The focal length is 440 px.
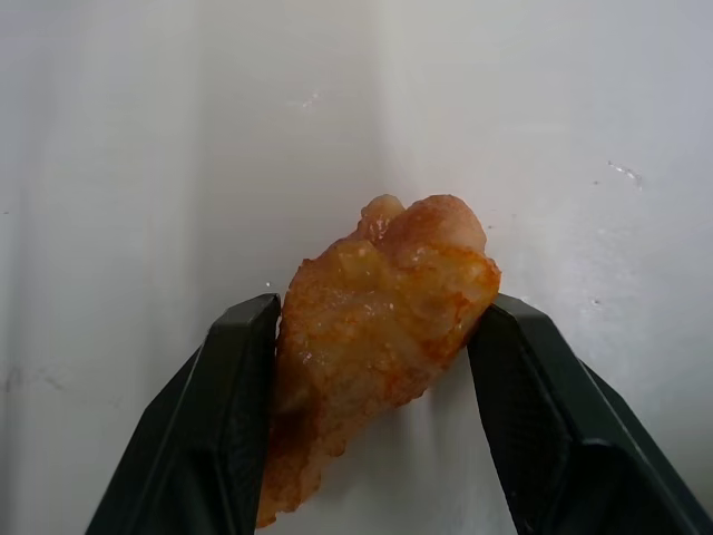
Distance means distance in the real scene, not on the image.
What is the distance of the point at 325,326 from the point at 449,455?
1.71 inches

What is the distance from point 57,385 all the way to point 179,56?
10.2 centimetres

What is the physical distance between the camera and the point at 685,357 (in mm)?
100

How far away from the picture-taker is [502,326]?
7.9cm

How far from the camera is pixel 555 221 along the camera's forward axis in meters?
0.11

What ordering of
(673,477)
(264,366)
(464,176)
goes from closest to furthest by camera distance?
1. (673,477)
2. (264,366)
3. (464,176)

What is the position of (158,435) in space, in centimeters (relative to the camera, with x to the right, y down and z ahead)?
(-2.7, 2.4, 6.2)

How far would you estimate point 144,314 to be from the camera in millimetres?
118

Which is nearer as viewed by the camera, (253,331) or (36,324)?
(253,331)

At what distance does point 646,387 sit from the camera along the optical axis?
100 mm

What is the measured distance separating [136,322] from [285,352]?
5.8 cm

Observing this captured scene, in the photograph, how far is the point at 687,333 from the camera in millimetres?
101

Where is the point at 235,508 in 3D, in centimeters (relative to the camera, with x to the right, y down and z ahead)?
(-1.7, 3.6, 6.4)

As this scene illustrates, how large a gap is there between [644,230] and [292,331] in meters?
0.09

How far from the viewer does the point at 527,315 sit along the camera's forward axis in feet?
0.25

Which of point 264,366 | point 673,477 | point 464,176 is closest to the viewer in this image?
point 673,477

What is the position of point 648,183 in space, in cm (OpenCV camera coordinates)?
(7.5, -2.1, 10.9)

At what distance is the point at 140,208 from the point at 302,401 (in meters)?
0.08

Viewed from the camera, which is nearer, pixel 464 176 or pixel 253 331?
pixel 253 331

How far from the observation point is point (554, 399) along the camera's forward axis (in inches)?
2.44

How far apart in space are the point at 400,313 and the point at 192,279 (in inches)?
2.56

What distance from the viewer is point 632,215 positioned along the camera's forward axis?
10.7 centimetres

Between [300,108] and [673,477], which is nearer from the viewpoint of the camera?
[673,477]
